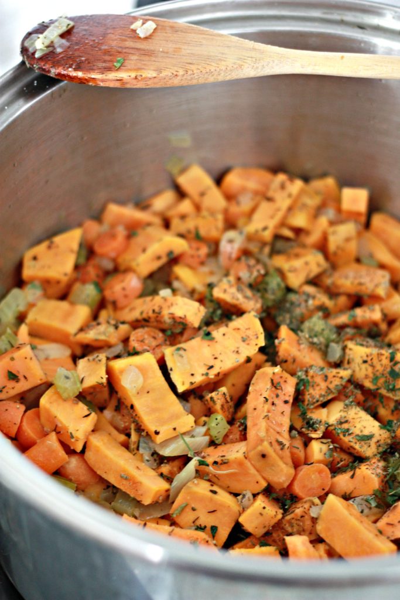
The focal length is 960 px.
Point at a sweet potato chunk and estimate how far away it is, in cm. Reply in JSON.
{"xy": [270, 424], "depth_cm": 34.3}
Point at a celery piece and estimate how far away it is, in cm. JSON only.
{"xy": [319, 331], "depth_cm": 39.1}
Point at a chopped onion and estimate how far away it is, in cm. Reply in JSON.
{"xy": [181, 446], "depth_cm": 34.9}
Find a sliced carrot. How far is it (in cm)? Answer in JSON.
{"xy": [47, 453], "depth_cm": 34.1}
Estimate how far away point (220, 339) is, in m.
0.369
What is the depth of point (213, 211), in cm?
44.7
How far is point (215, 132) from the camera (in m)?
0.442
